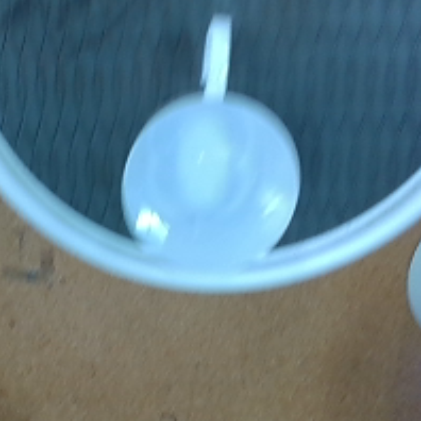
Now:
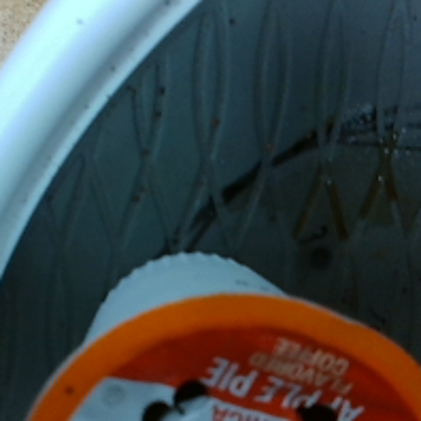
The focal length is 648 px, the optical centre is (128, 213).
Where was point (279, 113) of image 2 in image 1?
out of view
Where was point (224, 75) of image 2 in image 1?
out of view
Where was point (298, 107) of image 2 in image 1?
out of view
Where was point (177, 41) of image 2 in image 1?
out of view
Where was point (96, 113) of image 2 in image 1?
out of view
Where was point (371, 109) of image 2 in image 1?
out of view
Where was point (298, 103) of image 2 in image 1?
out of view
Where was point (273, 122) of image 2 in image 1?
out of view
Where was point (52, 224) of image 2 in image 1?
out of view
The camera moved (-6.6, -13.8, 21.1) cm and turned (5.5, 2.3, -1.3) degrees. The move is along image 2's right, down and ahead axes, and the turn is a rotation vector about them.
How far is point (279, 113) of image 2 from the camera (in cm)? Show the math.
In image 1: out of view, so can't triangulate
Depth by eye ≈ 10.7 cm
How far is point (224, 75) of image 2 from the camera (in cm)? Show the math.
In image 1: out of view, so can't triangulate
Depth by eye ≈ 10.6 cm
